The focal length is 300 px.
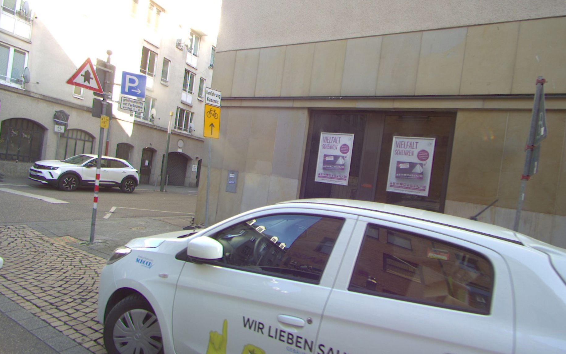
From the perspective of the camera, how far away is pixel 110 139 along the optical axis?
16.9 m

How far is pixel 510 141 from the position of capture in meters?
4.04

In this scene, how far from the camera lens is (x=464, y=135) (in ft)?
14.2

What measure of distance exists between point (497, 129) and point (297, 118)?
3092 millimetres

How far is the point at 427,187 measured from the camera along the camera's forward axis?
463 cm

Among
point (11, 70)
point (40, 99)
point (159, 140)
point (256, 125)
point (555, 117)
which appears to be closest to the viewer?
point (555, 117)

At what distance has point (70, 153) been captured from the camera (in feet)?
50.4

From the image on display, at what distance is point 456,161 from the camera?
4334 millimetres

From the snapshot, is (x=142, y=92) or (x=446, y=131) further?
(x=142, y=92)

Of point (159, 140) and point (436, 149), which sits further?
point (159, 140)

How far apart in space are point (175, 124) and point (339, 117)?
17.6 m

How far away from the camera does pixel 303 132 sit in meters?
5.58

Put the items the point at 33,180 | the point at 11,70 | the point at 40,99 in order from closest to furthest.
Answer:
the point at 33,180
the point at 11,70
the point at 40,99

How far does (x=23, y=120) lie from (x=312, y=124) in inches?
569

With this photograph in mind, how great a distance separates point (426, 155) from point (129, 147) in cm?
1795

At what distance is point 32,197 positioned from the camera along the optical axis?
935 centimetres

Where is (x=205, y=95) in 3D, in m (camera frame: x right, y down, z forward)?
(-1.49, -1.51, 5.92)

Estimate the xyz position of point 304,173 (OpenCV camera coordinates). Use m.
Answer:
(0.40, -0.07, 5.65)

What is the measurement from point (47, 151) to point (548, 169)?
58.2ft

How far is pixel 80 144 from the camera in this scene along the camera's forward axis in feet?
51.7

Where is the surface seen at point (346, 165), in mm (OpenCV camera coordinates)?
(1114, -199, 5302)

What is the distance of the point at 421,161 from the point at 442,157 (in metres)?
0.30
